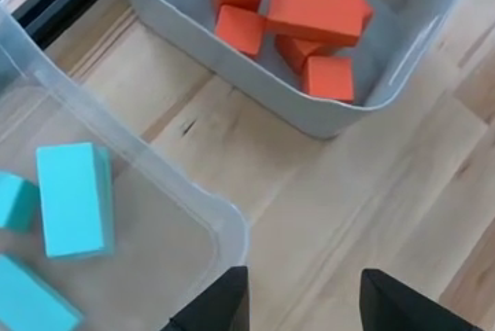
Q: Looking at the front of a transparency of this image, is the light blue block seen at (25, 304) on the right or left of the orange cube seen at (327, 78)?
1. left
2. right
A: 1
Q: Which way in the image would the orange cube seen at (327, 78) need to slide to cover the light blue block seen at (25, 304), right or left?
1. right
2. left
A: 2
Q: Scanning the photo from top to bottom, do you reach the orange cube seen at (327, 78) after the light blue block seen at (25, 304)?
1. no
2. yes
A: 1
